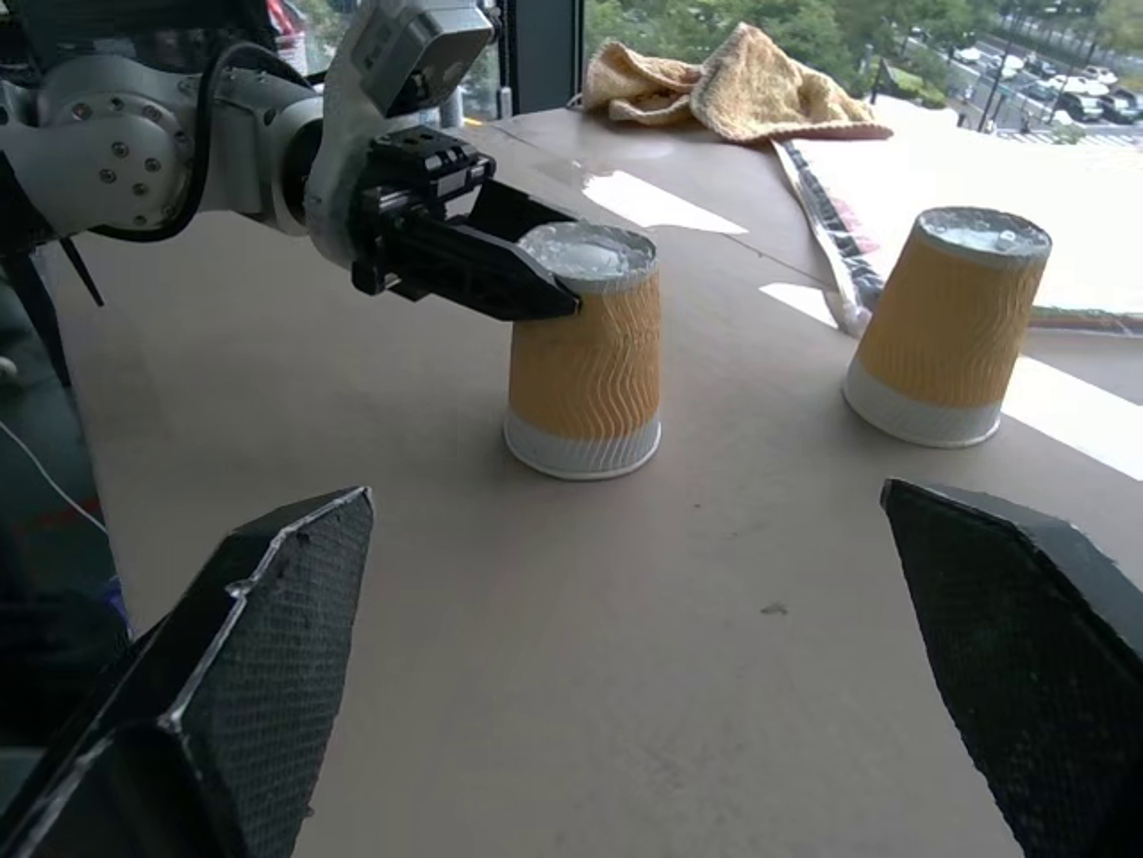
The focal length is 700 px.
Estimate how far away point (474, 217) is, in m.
0.307
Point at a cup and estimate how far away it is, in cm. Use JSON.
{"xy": [581, 420], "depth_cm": 28.4}
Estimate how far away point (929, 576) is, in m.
0.089
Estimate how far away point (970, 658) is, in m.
0.080
